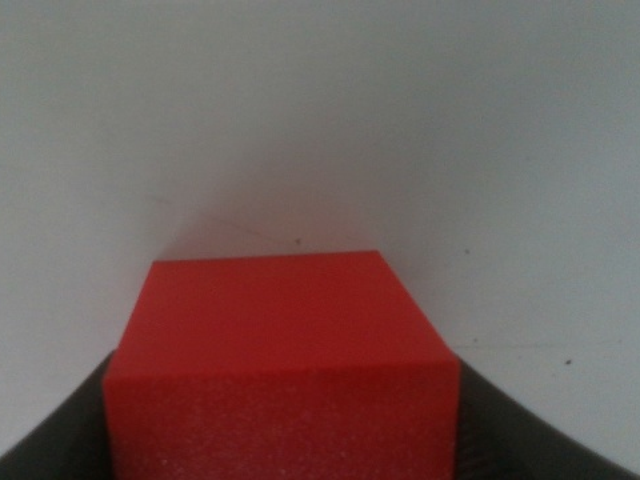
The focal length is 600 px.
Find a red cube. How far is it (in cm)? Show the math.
Position in the image: (282, 379)
Edge pixels: (110, 366), (458, 366)
Span in the image = 458 - 110 = 348 px
Physical span ~ 4.9 cm
Distance = focal length * physical span / span in the image = 600 * 4.9 / 348 = 8.4 cm
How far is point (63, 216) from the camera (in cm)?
11.7
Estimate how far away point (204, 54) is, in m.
0.108
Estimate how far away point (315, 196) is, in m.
0.119
